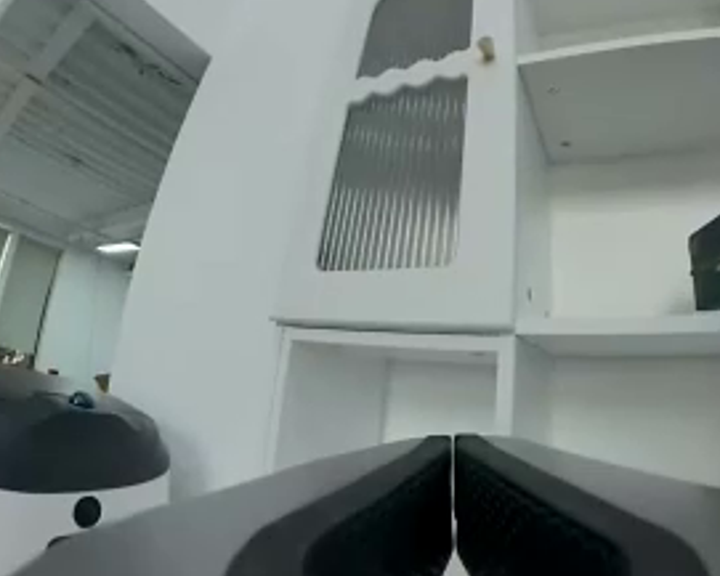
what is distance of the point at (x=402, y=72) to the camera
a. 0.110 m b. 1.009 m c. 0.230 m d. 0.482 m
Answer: d
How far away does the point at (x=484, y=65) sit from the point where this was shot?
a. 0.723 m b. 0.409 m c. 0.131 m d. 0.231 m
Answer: b
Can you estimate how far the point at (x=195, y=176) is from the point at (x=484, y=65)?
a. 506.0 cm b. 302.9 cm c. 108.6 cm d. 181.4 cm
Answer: c
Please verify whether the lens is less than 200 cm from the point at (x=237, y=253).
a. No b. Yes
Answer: b
